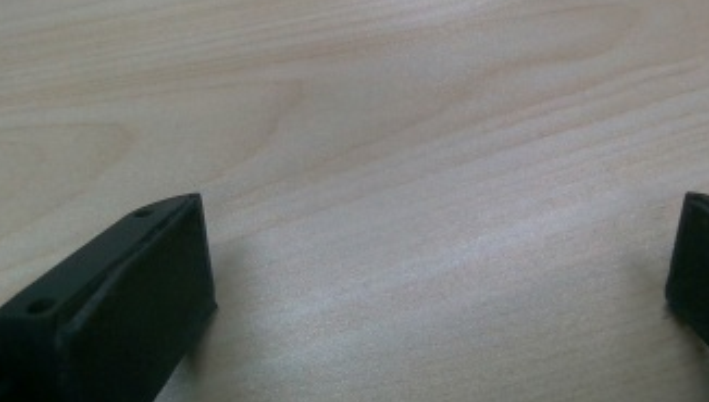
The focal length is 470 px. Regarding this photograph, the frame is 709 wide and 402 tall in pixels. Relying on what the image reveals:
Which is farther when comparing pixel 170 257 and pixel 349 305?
pixel 349 305

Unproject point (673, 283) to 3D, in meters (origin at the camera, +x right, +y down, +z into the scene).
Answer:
(0.066, 0.017, 0.093)

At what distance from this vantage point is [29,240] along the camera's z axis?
4.50 inches

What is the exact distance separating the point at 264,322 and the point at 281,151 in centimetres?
4.2

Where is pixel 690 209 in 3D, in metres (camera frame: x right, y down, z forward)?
(0.055, 0.002, 0.073)

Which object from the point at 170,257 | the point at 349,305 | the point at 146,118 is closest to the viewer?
the point at 170,257

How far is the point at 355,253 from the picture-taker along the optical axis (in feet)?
0.353

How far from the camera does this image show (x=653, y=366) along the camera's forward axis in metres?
0.094

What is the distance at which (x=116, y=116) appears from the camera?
127 millimetres

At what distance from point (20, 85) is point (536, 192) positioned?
0.139m

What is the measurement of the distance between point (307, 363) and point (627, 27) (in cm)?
12.7

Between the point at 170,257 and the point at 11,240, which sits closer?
the point at 170,257

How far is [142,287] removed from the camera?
6.9 centimetres

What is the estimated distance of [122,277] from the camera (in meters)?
0.065

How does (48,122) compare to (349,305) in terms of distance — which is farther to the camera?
(48,122)

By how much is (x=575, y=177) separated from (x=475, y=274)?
36 mm

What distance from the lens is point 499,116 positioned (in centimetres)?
12.0

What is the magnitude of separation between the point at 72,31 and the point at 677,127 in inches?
6.70

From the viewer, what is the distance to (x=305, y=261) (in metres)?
0.108

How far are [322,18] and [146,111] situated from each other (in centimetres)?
5.5

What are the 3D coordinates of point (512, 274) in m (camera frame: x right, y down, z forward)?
(0.035, 0.016, 0.103)

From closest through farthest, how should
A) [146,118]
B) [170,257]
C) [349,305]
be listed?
[170,257], [349,305], [146,118]

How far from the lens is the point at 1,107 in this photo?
0.131 metres
